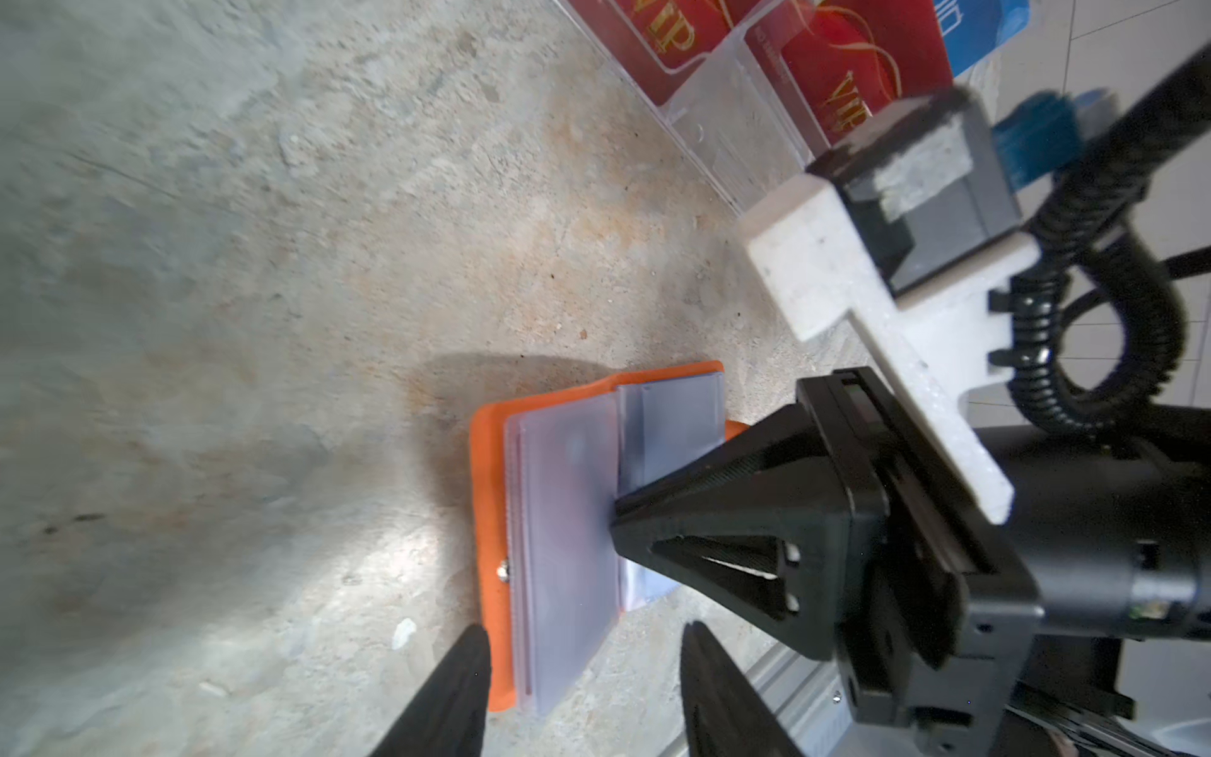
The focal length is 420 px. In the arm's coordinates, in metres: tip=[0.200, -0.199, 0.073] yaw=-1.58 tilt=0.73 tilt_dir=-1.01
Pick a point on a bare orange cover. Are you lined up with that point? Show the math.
Bare orange cover: pixel (489, 419)
Spot straight below the gripper: (480, 561)
Error right in the image ≈ 0.005 m
Error up in the image ≈ 0.042 m
Image right, in the arm's axes = (cos(yaw), sin(yaw)) = (cos(-1.58), sin(-1.58)) = (-0.009, -1.000)
Image up, in the arm's axes = (-sin(yaw), cos(yaw)) = (1.000, -0.009)
Move = error right × image right + error up × image up = 0.005 × (-0.009, -1.000) + 0.042 × (1.000, -0.009) = (0.042, -0.005) m
Target = tip + move = (0.200, -0.199) + (0.042, -0.005) = (0.242, -0.204) m
Length of the move = √(0.042² + (-0.005)²) = 0.042 m
Lined up (within 0.02 m)? 0.042 ≥ 0.02, so no
